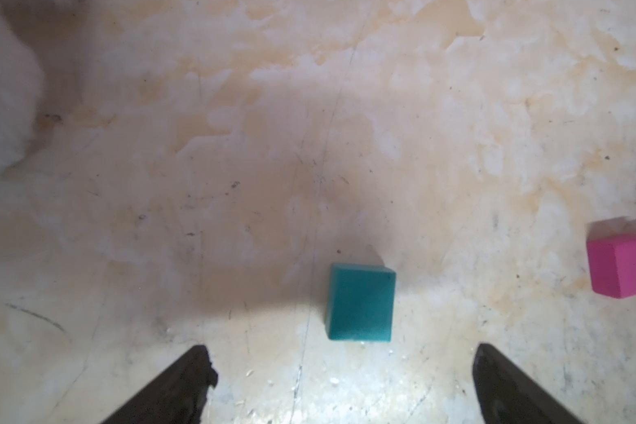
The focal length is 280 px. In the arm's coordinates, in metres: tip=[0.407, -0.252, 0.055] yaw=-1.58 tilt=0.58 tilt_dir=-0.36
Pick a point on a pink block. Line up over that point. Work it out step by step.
Pink block: pixel (622, 256)
Spot straight below the gripper: (325, 330)
Gap right in the image ≈ 0.171 m
Gap up in the image ≈ 0.026 m
Image right, in the arm's axes = (cos(yaw), sin(yaw)) = (cos(-1.58), sin(-1.58)) = (-0.009, -1.000)
Image up, in the arm's axes = (-sin(yaw), cos(yaw)) = (1.000, -0.009)
Move = gap right × image right + gap up × image up = 0.171 × (-0.009, -1.000) + 0.026 × (1.000, -0.009) = (0.024, -0.171) m
Goal = tip + move = (0.407, -0.252) + (0.024, -0.171) = (0.431, -0.423) m
Length of the move = √(0.024² + (-0.171)²) = 0.173 m
Lined up to begin with (within 0.02 m)? 0.173 ≥ 0.02, so no
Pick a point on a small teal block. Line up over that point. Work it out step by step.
Small teal block: pixel (358, 317)
Spot straight below the gripper: (325, 330)
Gap right in the image ≈ 0.015 m
Gap up in the image ≈ 0.004 m
Image right, in the arm's axes = (cos(yaw), sin(yaw)) = (cos(-1.58), sin(-1.58)) = (-0.009, -1.000)
Image up, in the arm's axes = (-sin(yaw), cos(yaw)) = (1.000, -0.009)
Move = gap right × image right + gap up × image up = 0.015 × (-0.009, -1.000) + 0.004 × (1.000, -0.009) = (0.004, -0.015) m
Goal = tip + move = (0.407, -0.252) + (0.004, -0.015) = (0.411, -0.267) m
Length of the move = √(0.004² + (-0.015)²) = 0.016 m
Lined up to begin with (within 0.02 m)? 0.016 < 0.02, so yes
